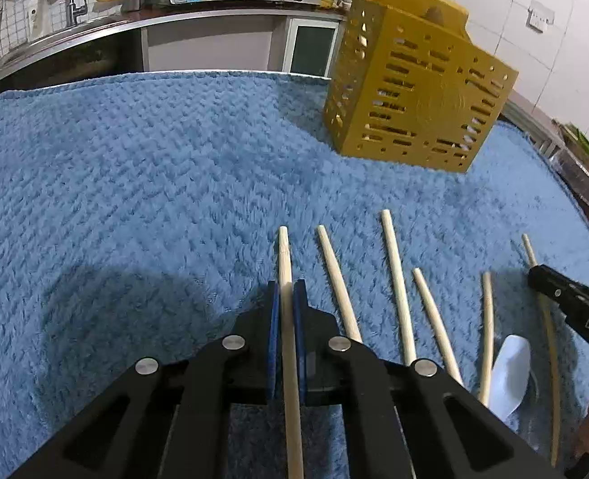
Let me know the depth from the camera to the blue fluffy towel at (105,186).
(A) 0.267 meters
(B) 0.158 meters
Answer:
B
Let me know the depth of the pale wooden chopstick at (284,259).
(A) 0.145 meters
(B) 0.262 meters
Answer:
A
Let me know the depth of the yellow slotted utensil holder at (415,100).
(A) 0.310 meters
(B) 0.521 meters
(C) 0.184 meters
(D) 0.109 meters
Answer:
C
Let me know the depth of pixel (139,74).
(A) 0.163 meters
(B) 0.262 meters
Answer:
B
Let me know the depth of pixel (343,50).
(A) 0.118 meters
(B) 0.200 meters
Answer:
B
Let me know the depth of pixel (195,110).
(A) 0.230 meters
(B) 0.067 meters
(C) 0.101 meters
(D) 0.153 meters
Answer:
A
